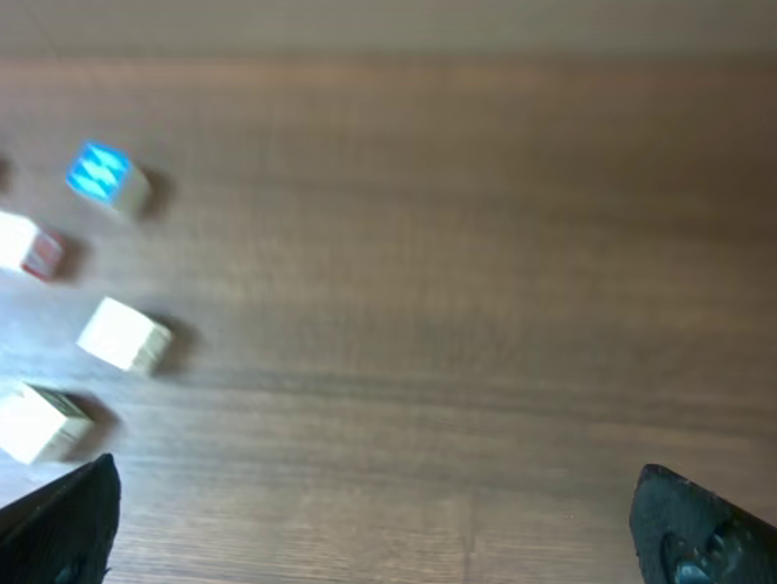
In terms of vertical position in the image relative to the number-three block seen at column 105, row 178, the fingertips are further down.
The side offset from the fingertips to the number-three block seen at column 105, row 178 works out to 17 cm to the left.
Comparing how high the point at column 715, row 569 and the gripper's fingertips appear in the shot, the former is lower.
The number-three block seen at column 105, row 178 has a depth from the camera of 32 cm.
